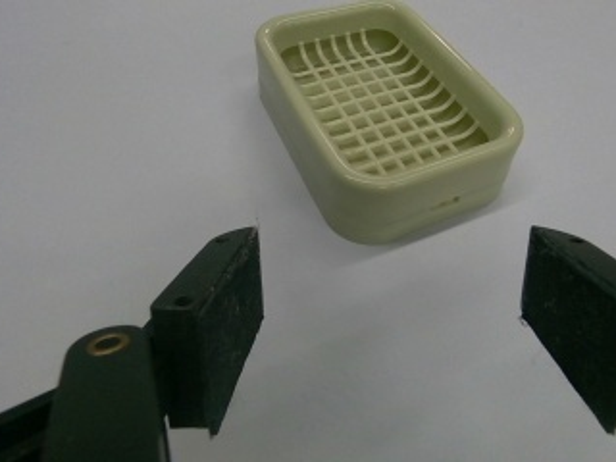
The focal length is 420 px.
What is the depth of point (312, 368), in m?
0.14
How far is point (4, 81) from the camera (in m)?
0.22
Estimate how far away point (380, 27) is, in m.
0.22
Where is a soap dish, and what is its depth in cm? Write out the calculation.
Pixel: (387, 116)
Endpoints: (293, 157), (468, 65)
Size in the image = sqrt((468 - 293)^2 + (157 - 65)^2) = 198 px
Actual size ≈ 9.0 cm
Distance = focal length * actual size / size in the image = 420 * 9.0 / 198 = 19.1 cm
